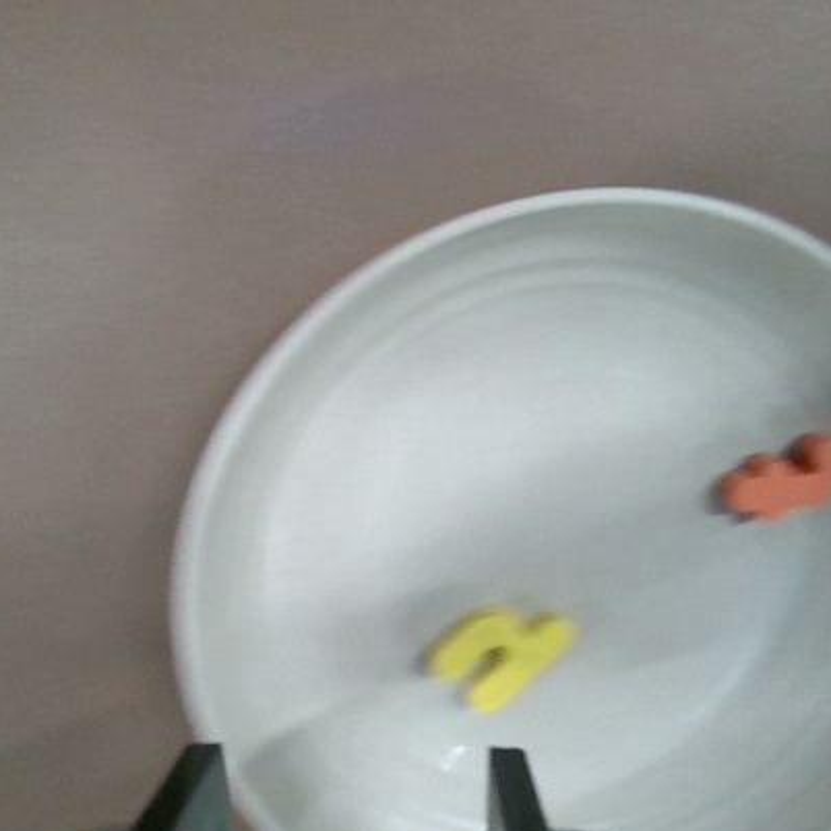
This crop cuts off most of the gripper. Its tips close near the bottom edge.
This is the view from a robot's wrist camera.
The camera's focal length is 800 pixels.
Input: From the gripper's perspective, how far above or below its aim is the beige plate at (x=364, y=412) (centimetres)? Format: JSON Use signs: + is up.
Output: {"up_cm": 7.7}
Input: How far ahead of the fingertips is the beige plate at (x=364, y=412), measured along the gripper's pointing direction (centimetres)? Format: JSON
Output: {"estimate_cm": 4.0}
